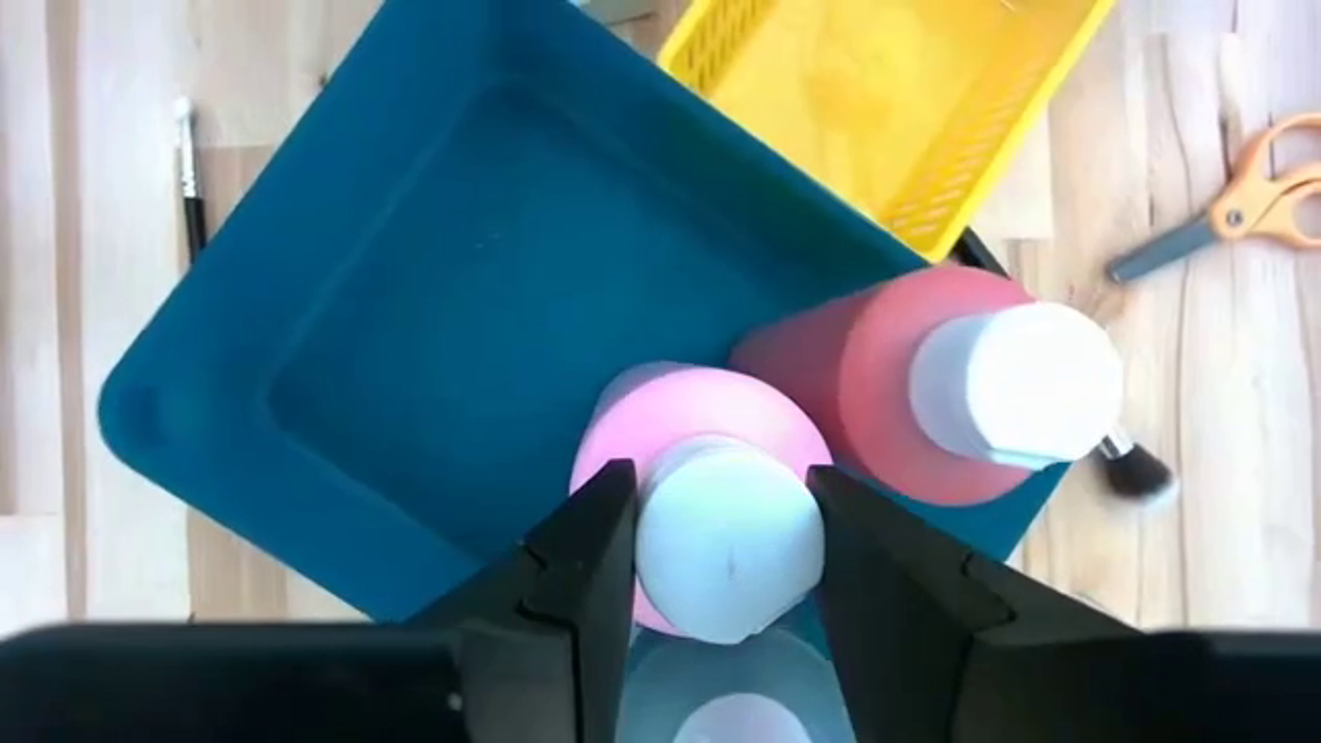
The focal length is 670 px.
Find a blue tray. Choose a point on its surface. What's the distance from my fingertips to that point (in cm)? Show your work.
Where the fingertips would meet: at (726, 490), depth ≈ 10.9 cm
Blue tray: at (517, 228), depth ≈ 26.6 cm
Ahead = object depth - fingertip depth = 26.6 - 10.9 = 15.7 cm
Right of the fingertips ≈ -6.8 cm
Down from the fingertips ≈ -7.7 cm
Straight-line distance = √(ahead² + right² + down²) = √(15.7² + (-6.8)² + (-7.7)²) = 18.8 cm
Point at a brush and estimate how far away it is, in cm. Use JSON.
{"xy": [1140, 475], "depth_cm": 26.8}
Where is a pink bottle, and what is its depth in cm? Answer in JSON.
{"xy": [704, 576], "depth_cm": 9.2}
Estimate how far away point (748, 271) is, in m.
0.274
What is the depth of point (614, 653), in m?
0.080
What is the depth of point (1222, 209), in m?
0.281
